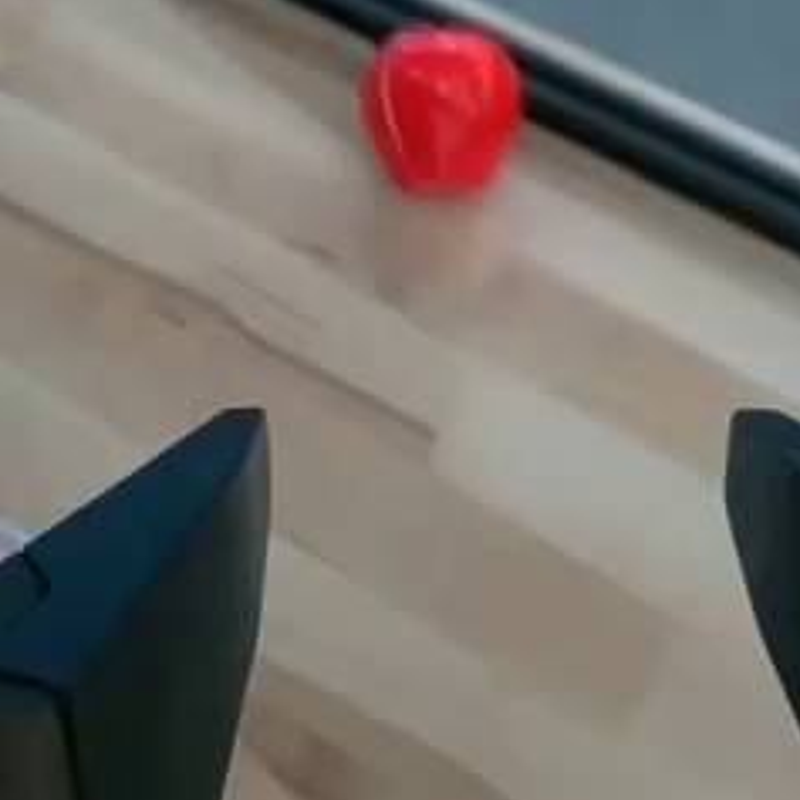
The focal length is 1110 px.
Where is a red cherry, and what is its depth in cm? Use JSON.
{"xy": [440, 86], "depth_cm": 38.6}
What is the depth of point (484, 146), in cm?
38.9
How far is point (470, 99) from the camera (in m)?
0.385
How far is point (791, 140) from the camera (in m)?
1.413
